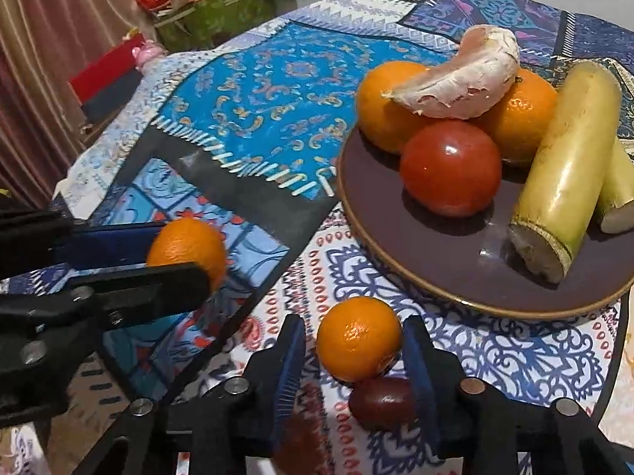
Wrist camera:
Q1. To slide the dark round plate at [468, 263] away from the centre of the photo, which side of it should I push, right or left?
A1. left

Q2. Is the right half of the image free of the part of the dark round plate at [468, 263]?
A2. no

